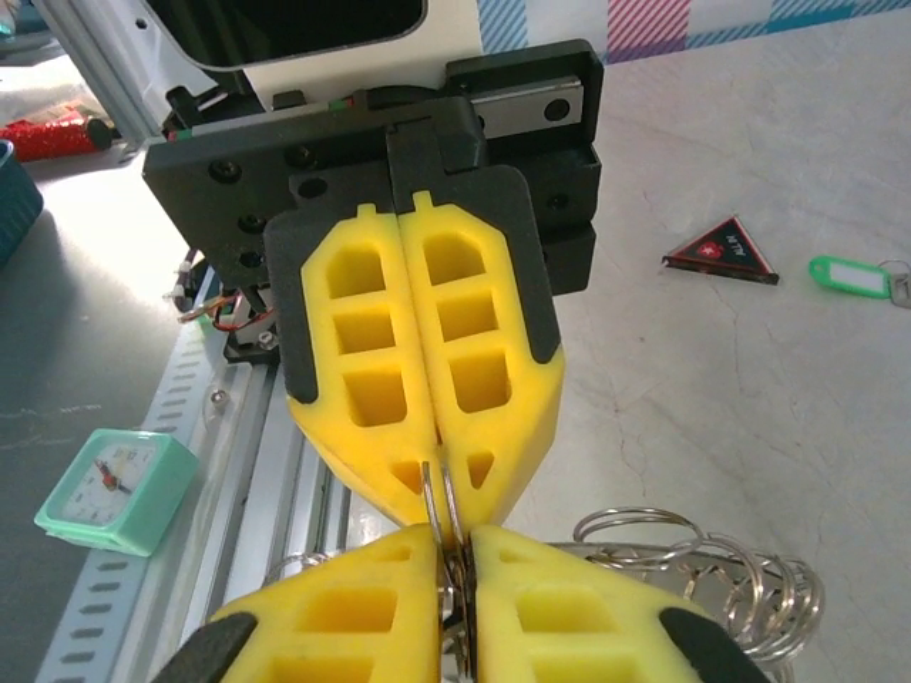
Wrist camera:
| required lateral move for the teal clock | left |
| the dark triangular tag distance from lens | 14.2 inches |
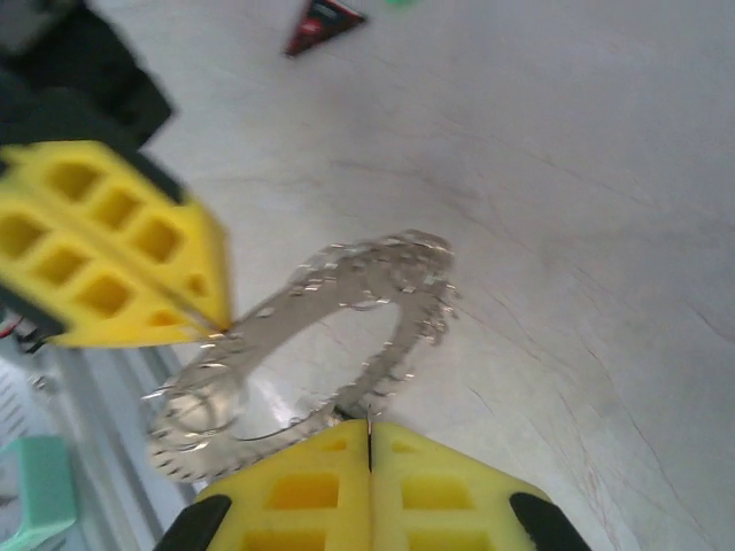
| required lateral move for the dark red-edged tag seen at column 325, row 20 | left |
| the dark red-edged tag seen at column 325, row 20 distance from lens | 13.6 inches |
